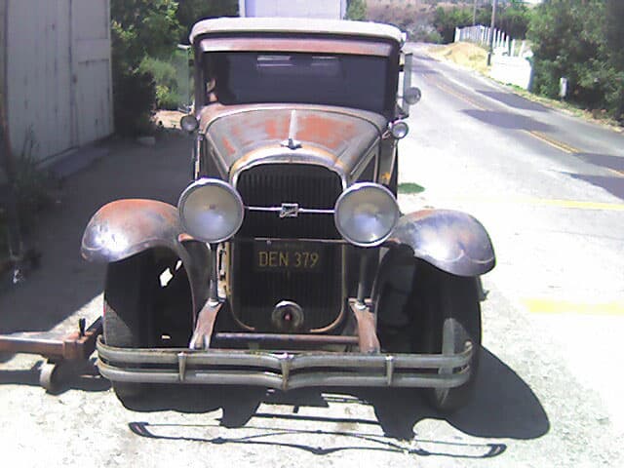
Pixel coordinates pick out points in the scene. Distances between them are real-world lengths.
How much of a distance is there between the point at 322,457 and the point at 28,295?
3330 mm

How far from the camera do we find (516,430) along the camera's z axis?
4.55 meters

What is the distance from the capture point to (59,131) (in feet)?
37.4

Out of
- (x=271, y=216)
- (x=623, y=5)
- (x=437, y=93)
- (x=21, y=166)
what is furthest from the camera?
(x=437, y=93)

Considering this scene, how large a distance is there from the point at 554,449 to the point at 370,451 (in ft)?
3.48

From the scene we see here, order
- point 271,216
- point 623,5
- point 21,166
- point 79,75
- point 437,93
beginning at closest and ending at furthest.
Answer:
point 271,216, point 21,166, point 79,75, point 623,5, point 437,93

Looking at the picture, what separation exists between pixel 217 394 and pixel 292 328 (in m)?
0.76

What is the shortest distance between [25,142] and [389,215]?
6.93m

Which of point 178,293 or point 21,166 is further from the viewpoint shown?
point 21,166

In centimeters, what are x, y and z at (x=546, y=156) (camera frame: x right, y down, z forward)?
(478, -158, 1554)

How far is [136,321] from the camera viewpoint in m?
4.47

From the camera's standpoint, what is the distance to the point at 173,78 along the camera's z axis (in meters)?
19.3

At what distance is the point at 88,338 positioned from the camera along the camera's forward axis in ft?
15.3

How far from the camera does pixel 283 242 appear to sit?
14.3 ft

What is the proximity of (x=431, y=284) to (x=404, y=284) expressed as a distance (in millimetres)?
817

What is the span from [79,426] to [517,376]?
2.89 meters

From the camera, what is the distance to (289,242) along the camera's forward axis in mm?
4359

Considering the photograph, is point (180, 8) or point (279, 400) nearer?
point (279, 400)

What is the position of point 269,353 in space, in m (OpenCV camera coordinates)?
(-0.22, 0.62, 3.96)

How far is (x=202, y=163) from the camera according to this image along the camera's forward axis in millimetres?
5305

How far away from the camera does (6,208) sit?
7.55m

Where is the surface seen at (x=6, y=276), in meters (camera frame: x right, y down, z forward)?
(-2.66, 0.37, 6.64)
